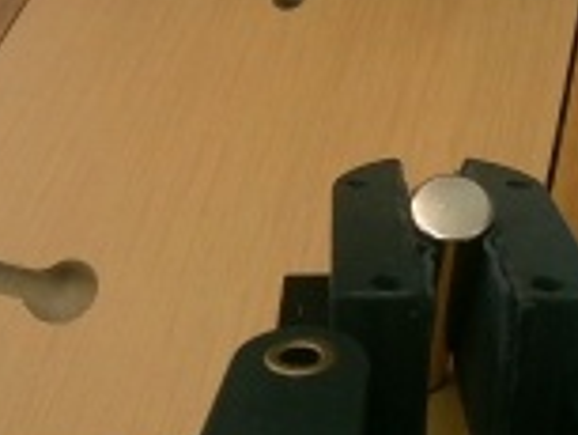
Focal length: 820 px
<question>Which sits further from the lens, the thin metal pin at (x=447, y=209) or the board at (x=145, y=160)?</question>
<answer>The board</answer>
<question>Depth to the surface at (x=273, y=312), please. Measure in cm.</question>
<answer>10.8 cm</answer>
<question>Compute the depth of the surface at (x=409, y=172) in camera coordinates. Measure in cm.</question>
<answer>12.3 cm</answer>
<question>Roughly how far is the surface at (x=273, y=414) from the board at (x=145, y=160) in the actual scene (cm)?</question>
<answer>7.1 cm</answer>
